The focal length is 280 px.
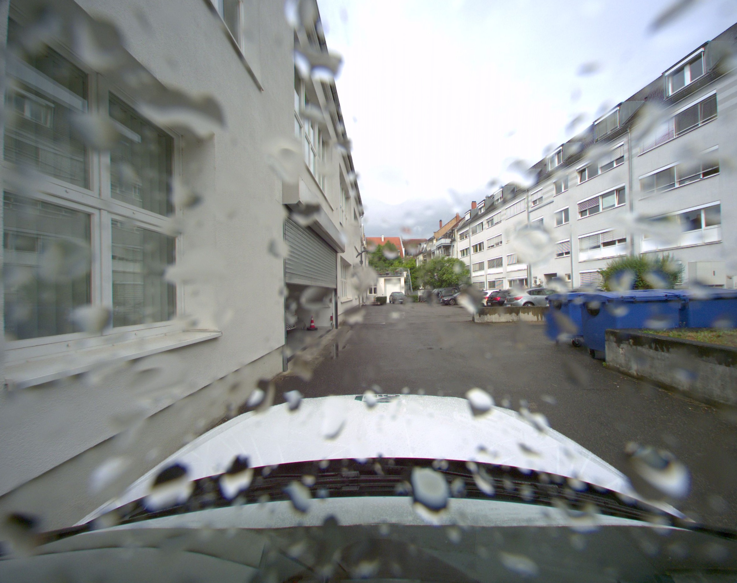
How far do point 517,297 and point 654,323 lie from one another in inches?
460

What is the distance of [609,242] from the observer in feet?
85.2

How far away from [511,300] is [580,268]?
13.3 meters

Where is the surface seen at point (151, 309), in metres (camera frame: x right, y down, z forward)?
(-2.50, 0.22, 3.10)

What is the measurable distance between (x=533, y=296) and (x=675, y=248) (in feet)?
33.6

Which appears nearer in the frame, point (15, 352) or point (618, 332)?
point (15, 352)

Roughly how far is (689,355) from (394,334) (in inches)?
273

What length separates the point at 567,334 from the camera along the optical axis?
6865mm

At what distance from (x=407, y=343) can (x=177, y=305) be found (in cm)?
595

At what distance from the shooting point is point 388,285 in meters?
41.7

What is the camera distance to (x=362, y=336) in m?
9.32

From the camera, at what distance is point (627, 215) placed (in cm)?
2026

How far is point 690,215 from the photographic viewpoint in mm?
19733

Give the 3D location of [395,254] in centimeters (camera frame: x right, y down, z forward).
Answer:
(576, -902, 7247)

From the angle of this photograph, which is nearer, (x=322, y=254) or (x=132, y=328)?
(x=132, y=328)

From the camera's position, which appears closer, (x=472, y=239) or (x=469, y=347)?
(x=469, y=347)

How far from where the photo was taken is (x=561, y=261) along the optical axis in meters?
26.8

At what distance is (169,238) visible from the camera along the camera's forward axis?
10.7 feet

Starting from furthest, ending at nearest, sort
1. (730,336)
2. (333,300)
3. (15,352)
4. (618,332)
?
(333,300) > (618,332) > (730,336) > (15,352)

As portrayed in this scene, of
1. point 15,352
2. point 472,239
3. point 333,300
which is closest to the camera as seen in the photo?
point 15,352

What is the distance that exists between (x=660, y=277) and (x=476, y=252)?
104ft

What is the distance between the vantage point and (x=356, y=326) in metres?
11.9

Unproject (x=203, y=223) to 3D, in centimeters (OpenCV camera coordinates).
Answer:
(-199, -77, 322)
